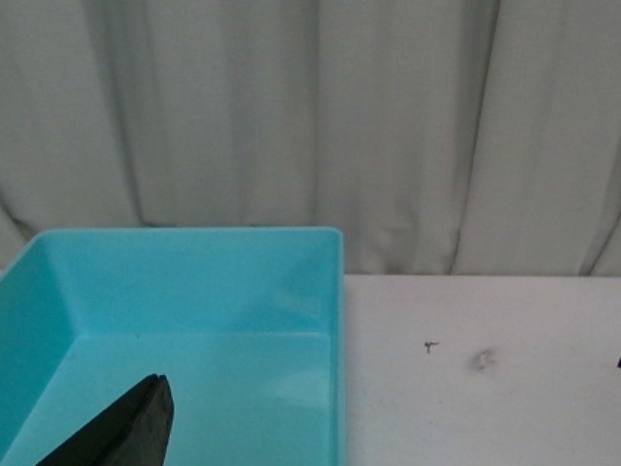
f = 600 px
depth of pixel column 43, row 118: 20.2 inches
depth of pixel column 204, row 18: 18.0 inches
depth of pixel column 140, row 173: 21.5 inches
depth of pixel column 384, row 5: 17.4 inches
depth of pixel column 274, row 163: 20.8 inches
